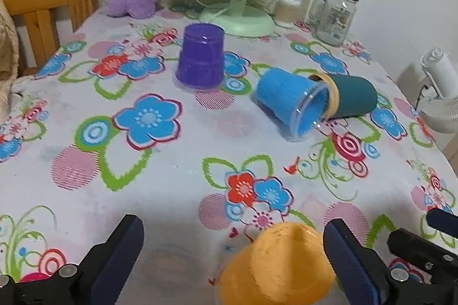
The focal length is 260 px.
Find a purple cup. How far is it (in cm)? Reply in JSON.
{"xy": [201, 55], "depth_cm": 31.3}
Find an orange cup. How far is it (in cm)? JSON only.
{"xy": [273, 279], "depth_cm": 12.4}
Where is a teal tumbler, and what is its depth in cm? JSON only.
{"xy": [353, 96], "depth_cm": 33.1}
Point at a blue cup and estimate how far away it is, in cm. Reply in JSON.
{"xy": [290, 102], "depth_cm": 28.2}
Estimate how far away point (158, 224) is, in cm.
21.7
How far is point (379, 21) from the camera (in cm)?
63.9
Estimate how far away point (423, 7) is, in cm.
58.3
